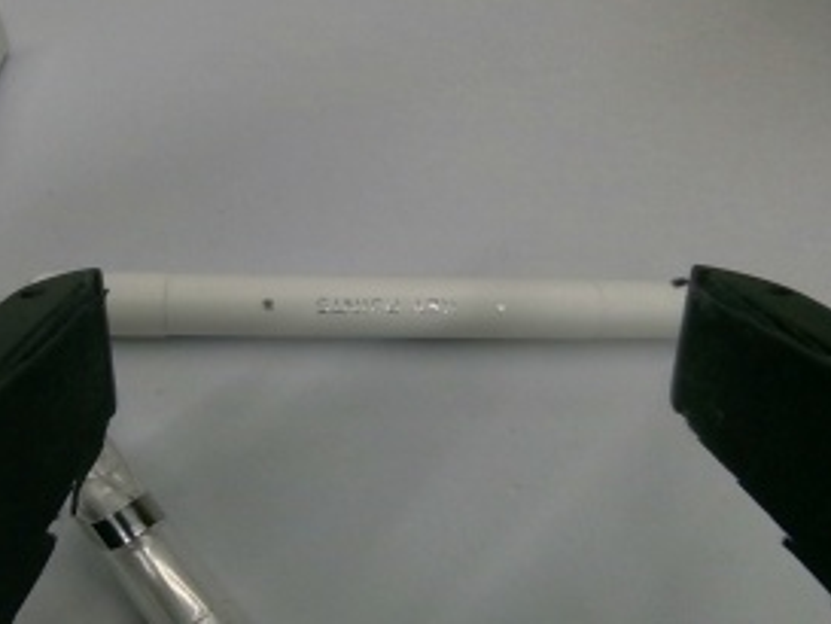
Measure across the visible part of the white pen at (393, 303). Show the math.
Real span: about 1.3 cm
Endpoints: (393, 337), (394, 277)
Span in pixels = sqrt((394 - 393)^2 + (337 - 277)^2) = 60 px
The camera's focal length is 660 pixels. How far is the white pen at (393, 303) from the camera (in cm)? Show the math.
Distance from the camera = focal length * real span / span in pixels = 660 * 1.3 / 60 = 14.3 cm
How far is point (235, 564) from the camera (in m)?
0.12
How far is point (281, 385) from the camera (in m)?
0.13
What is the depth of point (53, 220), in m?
0.15
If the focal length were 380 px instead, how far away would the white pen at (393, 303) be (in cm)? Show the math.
Distance from the camera = focal length * real span / span in pixels = 380 * 1.3 / 60 = 8.2 cm
